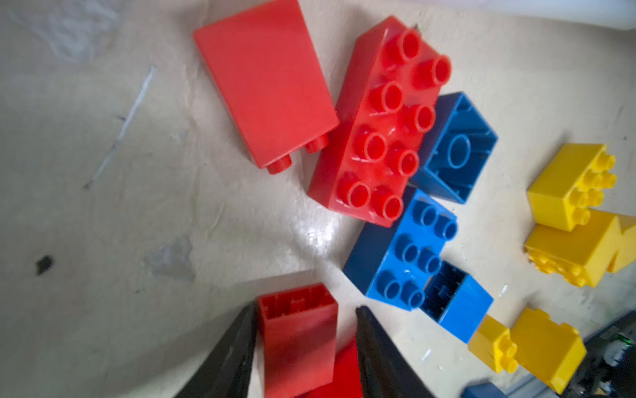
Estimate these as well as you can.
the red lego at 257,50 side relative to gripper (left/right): left
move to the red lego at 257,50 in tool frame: 0.5 inches to the left, 3.7 inches up, 0.5 inches forward
